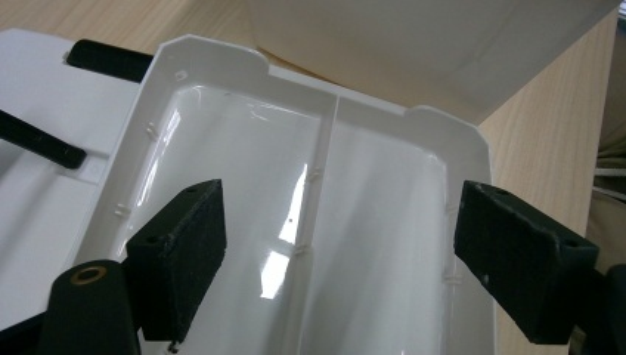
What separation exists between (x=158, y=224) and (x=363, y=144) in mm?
146

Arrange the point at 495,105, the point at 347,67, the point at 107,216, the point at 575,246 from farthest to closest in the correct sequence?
the point at 347,67, the point at 495,105, the point at 107,216, the point at 575,246

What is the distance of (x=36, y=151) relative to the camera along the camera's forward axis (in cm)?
14.7

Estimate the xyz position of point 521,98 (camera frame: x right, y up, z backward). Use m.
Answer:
(0.145, 0.054, -0.218)

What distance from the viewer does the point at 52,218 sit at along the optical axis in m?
0.150

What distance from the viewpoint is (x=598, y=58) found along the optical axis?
233 millimetres

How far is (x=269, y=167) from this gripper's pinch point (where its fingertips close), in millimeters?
72

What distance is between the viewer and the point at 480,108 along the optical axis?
168mm

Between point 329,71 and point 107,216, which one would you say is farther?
point 329,71

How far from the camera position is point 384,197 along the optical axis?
0.618 ft

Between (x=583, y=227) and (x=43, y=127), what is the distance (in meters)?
0.308

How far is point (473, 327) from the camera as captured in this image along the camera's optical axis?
6.04 inches

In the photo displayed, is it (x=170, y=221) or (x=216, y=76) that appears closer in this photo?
(x=170, y=221)

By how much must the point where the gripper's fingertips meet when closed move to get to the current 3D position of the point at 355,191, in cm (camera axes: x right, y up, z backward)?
(1.5, -0.2, -7.7)

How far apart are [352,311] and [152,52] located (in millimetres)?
210

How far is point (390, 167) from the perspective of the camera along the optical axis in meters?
0.195

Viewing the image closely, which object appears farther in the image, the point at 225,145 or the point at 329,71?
the point at 329,71

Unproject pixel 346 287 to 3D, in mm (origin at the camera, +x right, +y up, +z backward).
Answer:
(19, -59, -170)

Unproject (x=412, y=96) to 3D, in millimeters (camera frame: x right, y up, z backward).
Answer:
(58, 46, -184)

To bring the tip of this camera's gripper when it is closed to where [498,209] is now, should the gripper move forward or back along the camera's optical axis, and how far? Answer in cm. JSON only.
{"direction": "back", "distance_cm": 3.0}

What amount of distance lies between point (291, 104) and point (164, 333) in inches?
5.41

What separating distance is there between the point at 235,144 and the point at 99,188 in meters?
0.068

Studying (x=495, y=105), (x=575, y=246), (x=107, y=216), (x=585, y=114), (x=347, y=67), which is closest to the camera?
(x=575, y=246)

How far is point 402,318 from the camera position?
0.545 ft

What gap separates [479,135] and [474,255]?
0.326 feet

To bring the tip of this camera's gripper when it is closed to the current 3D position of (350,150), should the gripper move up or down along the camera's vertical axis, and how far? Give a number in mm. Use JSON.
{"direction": "up", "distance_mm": 23}

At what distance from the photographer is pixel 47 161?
159 millimetres
